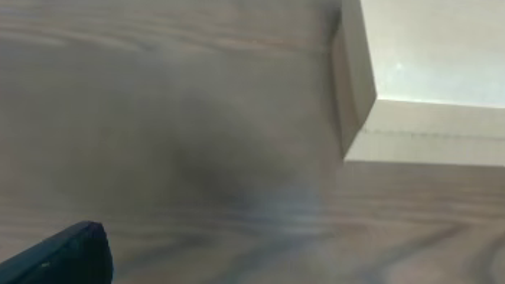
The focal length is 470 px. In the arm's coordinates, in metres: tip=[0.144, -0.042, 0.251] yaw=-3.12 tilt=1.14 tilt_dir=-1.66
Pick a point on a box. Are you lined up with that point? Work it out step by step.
Box: pixel (460, 88)
Spot straight below the gripper: below the image
Error right in the image ≈ 0.146 m
Error up in the image ≈ 0.187 m
Image right, in the arm's axes = (cos(yaw), sin(yaw)) = (cos(-3.12), sin(-3.12)) = (-1.000, -0.022)
Image up, in the arm's axes = (-sin(yaw), cos(yaw)) = (0.022, -1.000)
Move = error right * image right + error up * image up = 0.146 * (-1.000, -0.022) + 0.187 * (0.022, -1.000) = (-0.142, -0.190) m
Target = tip + move = (0.144, -0.042) + (-0.142, -0.190) = (0.002, -0.232) m
Length of the move = sqrt((-0.142)^2 + (-0.190)^2) = 0.237 m
Lined up (within 0.02 m)? 0.237 >= 0.02, so no
